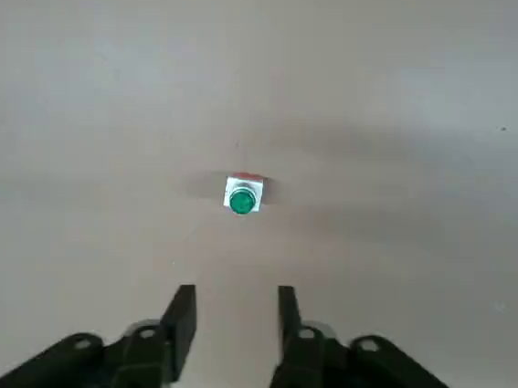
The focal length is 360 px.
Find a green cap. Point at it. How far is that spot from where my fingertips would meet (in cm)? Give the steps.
Where the fingertips would meet: pixel (237, 303), depth: about 15.6 cm
Green cap: pixel (243, 199), depth: about 33.3 cm
Ahead = object depth - fingertip depth = 33.3 - 15.6 = 17.7 cm
Right of the fingertips: about -0.4 cm
Down from the fingertips: about -4.0 cm
Straight-line distance = sqrt(ahead^2 + right^2 + down^2) = sqrt(17.7^2 + (-0.4)^2 + (-4.0)^2) = 18.2 cm
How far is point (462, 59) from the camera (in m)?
0.375
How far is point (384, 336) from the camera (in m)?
0.449
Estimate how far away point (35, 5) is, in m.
0.362
